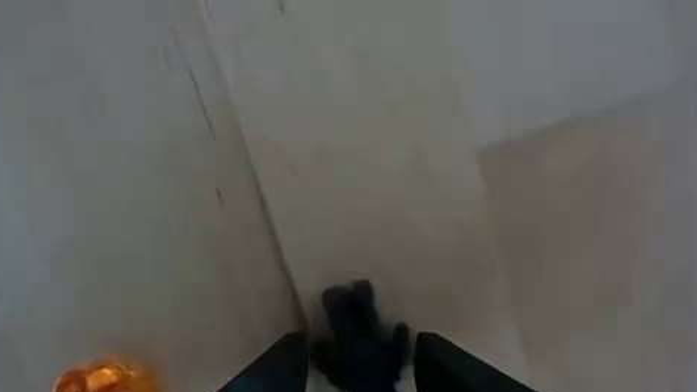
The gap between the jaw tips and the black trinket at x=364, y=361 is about 0.010 meters.
